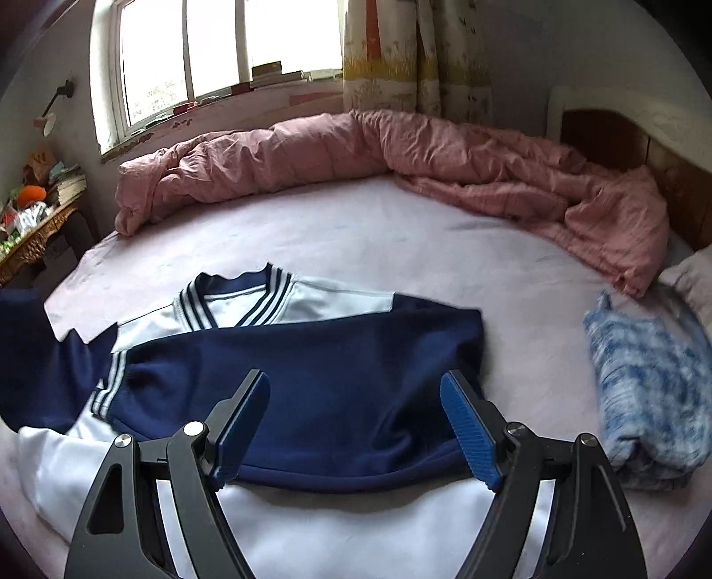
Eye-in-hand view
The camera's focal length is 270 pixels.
Q1. Camera distance of the spot at pixel column 152, row 368? [m] Roughly is fine. Number only.
A1. 0.27

Q2. distance camera the spot at pixel column 387, row 337
[m] Roughly is fine. Number only.
A2. 0.30

Q3. depth from camera for the spot at pixel column 325, row 468
[m] Roughly is fine. Number only.
A3. 0.19

Q4. So which is further, the spot at pixel column 362, row 222 or the spot at pixel column 224, row 277?
A4. spot at pixel column 362, row 222

